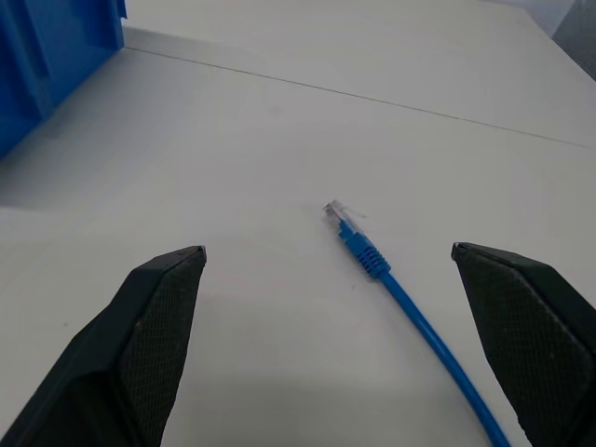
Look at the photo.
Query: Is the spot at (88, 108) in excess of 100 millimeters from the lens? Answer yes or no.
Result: yes
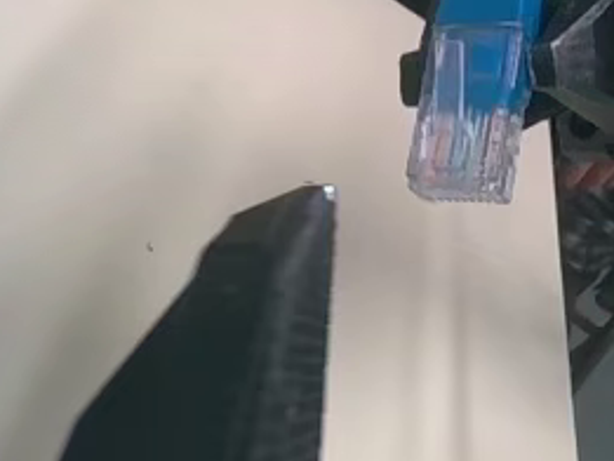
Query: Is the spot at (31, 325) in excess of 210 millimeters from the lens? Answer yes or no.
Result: yes
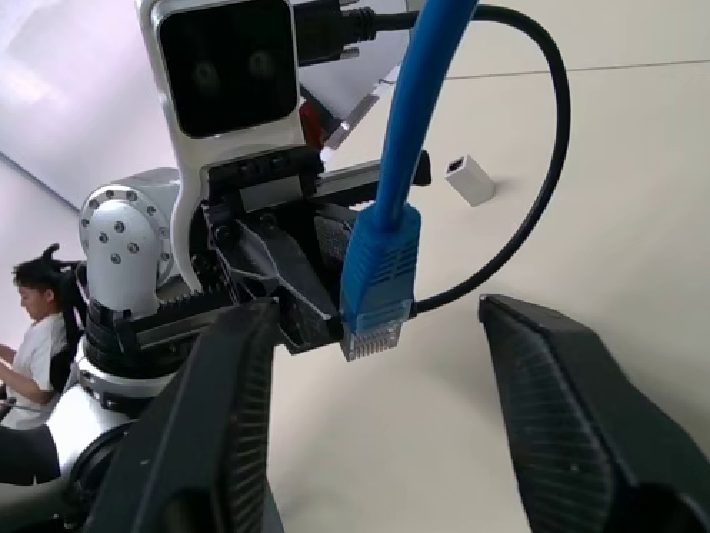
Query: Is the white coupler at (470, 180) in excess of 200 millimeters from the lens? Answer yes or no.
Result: yes
